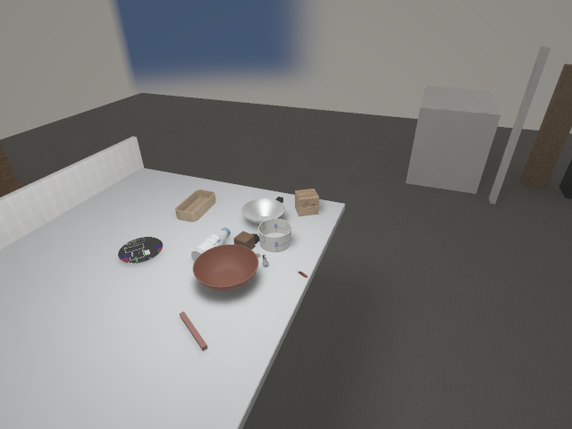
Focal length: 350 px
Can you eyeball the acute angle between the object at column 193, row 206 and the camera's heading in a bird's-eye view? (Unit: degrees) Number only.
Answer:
19
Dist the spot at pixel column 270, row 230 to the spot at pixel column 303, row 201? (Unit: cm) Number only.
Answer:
16
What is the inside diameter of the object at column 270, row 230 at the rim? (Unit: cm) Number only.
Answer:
10
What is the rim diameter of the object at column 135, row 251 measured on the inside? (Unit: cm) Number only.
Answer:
13
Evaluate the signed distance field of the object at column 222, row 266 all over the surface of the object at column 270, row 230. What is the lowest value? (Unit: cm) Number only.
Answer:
7
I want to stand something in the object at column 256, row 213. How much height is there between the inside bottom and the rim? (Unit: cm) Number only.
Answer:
5
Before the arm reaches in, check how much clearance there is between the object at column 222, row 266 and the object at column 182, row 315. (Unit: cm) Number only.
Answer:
8
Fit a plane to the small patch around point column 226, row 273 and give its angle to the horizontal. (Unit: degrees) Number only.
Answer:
1
